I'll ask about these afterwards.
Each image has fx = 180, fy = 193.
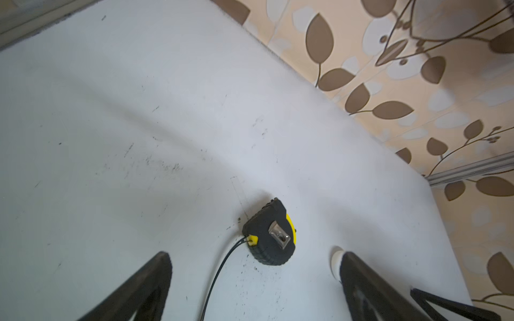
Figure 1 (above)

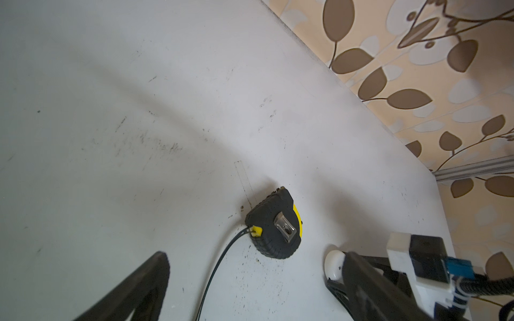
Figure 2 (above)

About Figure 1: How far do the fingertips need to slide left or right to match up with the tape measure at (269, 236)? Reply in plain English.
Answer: Something like 19 mm right.
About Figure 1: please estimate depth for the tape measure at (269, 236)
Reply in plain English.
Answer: Around 231 mm.
